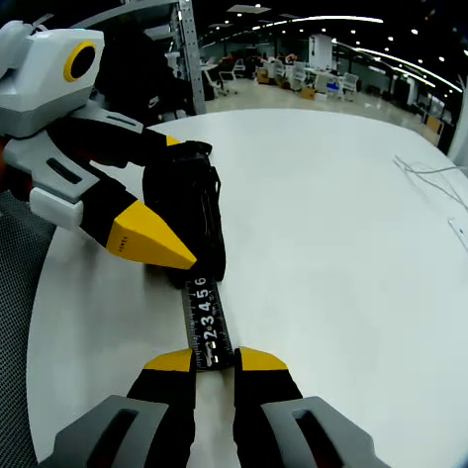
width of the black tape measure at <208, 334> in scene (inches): 0.9
